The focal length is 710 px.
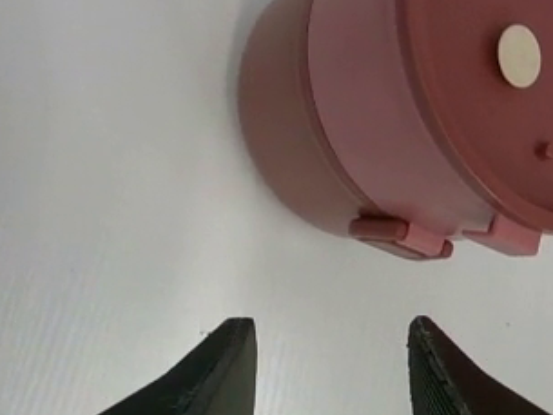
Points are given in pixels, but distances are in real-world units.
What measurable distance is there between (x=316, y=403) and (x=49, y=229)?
0.531 ft

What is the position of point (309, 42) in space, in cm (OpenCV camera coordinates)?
(1.3, -6.2, 27.2)

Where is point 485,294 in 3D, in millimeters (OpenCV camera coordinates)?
(127, 53, 423)

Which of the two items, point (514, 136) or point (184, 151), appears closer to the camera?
point (514, 136)

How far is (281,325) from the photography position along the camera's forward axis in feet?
1.207

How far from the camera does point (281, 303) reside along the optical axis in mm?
369

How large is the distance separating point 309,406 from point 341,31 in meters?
0.207

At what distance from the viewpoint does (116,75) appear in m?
0.343

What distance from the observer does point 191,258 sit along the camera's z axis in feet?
1.153

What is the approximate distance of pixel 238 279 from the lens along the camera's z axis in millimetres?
360

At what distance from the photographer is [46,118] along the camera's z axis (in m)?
0.329

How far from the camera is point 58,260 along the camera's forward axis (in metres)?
0.327

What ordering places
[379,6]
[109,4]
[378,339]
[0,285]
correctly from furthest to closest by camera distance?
[378,339] > [109,4] > [0,285] > [379,6]

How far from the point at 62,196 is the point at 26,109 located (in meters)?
0.041

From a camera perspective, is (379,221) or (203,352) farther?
(379,221)

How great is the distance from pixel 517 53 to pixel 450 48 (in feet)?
0.085

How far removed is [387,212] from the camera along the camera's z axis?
0.285 m

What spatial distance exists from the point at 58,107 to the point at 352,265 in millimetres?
170

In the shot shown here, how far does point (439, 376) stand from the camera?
10.6 cm

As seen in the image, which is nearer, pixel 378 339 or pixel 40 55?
pixel 40 55

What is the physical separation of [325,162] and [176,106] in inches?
4.01

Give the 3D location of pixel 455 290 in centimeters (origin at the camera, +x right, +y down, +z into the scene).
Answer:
(10.7, 5.0, 41.4)

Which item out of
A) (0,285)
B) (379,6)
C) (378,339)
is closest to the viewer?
(379,6)
